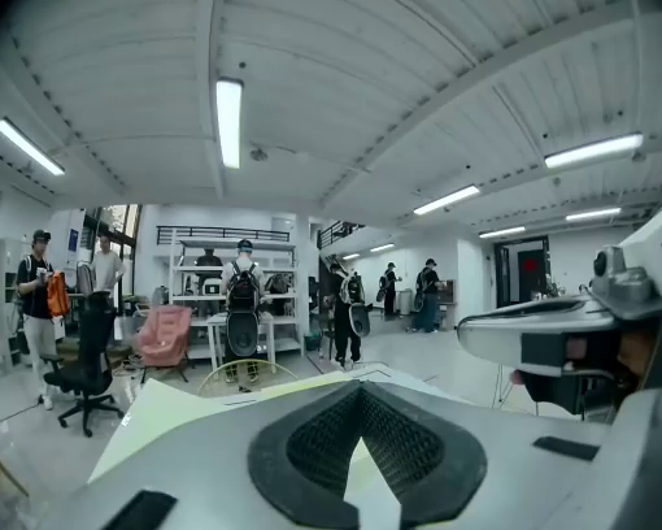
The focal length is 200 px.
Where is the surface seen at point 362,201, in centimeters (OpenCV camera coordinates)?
(61.7, -127.6, 383.3)

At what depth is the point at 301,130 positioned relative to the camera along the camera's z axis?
2.02 m

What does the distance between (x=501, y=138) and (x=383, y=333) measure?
4179 mm

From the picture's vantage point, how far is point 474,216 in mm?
3903

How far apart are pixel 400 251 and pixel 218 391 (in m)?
5.46

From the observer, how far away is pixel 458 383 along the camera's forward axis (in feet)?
5.62

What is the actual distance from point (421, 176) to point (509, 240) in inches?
171.13

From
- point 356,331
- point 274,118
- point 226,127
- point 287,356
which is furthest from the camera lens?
point 287,356

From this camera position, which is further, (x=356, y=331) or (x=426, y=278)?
(x=426, y=278)

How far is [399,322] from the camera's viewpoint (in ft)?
14.55

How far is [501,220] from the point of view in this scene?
376.8 cm

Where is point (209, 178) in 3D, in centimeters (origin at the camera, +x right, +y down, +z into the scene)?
(-196.6, -140.9, 287.0)

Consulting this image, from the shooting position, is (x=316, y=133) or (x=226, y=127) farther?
(x=316, y=133)

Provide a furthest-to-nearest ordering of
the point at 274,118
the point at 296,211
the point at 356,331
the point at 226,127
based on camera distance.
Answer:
the point at 296,211, the point at 356,331, the point at 274,118, the point at 226,127

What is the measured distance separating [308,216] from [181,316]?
2.73 meters

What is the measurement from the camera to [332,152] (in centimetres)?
239.9

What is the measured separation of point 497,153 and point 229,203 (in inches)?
166.70

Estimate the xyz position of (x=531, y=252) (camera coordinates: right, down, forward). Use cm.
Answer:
(585.9, -55.2, 403.9)

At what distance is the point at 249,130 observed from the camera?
6.463ft

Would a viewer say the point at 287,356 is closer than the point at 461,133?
No

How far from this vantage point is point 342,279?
8.347ft

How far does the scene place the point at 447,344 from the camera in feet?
10.10

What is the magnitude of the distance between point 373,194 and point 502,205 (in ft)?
9.20
